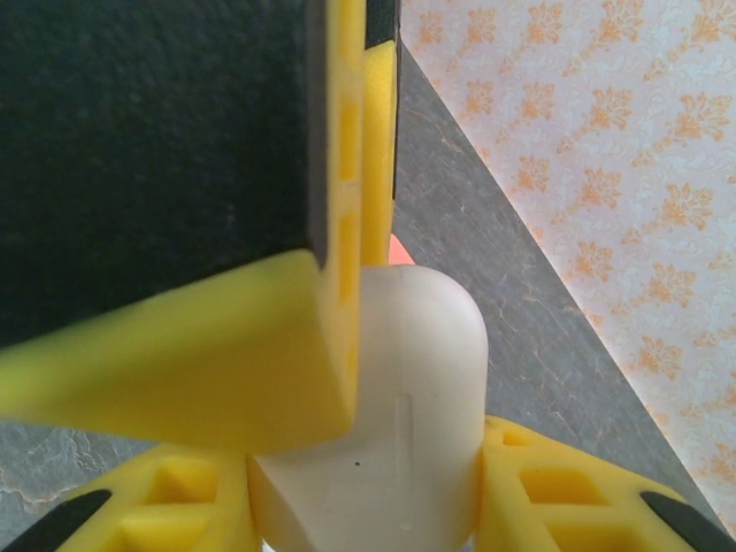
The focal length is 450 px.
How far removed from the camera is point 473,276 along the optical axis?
512 mm

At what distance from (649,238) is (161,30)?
606mm

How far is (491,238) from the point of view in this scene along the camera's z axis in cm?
56.7

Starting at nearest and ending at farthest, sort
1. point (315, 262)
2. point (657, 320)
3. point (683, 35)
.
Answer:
point (315, 262) → point (683, 35) → point (657, 320)

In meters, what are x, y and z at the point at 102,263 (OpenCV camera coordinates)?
(-0.029, -0.001, 0.048)

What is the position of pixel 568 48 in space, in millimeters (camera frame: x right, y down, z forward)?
(244, -278, 554)

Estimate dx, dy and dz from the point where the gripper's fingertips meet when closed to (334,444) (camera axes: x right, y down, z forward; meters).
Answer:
(-0.006, -0.008, -0.024)

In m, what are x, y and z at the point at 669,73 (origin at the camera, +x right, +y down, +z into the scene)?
(0.323, -0.217, 0.484)

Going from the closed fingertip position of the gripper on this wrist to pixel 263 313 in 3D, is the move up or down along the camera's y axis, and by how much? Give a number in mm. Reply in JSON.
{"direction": "up", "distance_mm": 31}

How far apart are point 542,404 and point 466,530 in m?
0.442

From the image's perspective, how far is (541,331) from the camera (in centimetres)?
52.4

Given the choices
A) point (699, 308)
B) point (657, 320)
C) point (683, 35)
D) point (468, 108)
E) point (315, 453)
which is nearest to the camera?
point (315, 453)

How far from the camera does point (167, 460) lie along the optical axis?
0.233ft

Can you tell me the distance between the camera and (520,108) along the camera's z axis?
2.024 feet

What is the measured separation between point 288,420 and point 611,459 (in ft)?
1.728

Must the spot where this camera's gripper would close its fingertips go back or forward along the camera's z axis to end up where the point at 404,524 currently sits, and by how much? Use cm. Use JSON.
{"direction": "back", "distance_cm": 2.0}

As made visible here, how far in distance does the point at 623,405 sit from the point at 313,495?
0.570 meters

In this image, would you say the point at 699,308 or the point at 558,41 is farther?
the point at 558,41

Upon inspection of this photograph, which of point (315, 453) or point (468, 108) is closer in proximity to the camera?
point (315, 453)

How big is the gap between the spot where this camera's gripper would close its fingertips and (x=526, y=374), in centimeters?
42.4

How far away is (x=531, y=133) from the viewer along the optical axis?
2.009 feet

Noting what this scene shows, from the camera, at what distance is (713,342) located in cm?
50.9

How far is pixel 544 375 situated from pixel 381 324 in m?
0.474

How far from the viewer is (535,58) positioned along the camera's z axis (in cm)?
58.7

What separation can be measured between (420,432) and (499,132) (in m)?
0.645

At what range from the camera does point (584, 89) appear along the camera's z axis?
0.551 meters

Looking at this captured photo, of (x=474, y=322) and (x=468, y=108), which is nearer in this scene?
(x=474, y=322)
